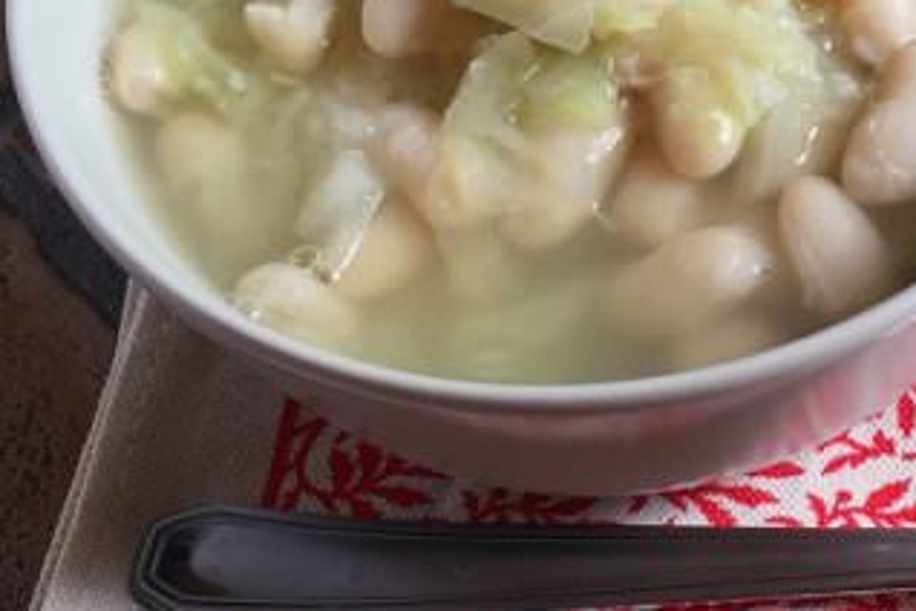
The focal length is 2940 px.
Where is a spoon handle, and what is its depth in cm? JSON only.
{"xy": [548, 569], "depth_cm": 39.6}
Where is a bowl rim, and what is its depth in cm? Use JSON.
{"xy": [663, 381], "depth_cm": 35.7}
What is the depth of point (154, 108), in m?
0.42
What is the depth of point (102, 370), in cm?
43.4
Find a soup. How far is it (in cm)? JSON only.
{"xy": [597, 24], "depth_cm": 39.8}
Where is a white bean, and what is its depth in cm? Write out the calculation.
Position in the image: (689, 281)
Edge pixels: (612, 315), (767, 246)
Size in the image = √((767 − 612)² + (315 − 246)²) = 170 px
True size ≈ 2.3 cm
Depth = focal length × true size / size in the image = 2940 × 2.3 / 170 = 39.8 cm
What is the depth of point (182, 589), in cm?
39.8
